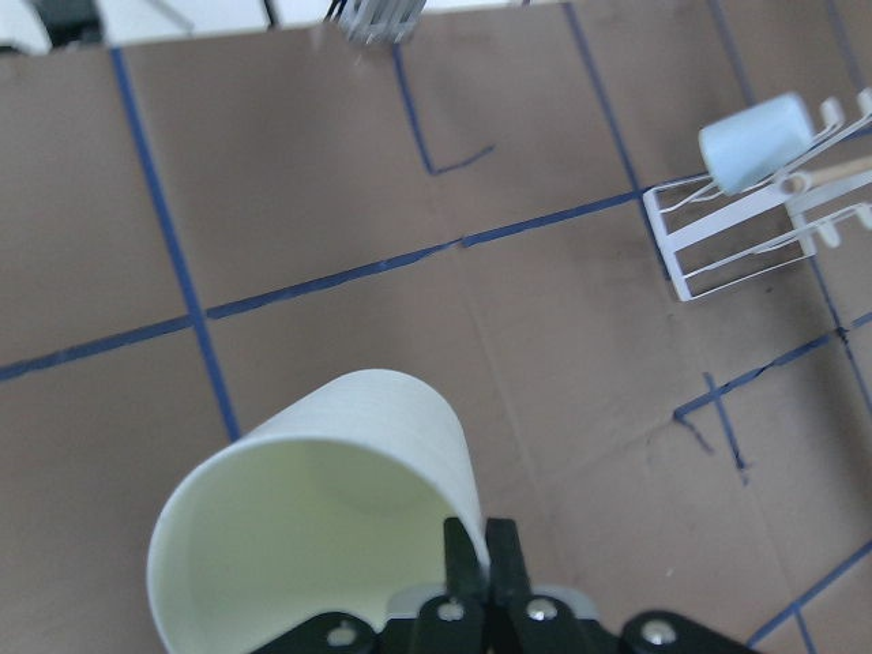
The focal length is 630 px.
Query: Do you know how wide the white cup at pixel 745,146 is? No need to be exact.
Result: 7 cm.
Query: Need depth of the white cup at pixel 745,146 from the camera. No need to be exact.
Result: 62 cm.
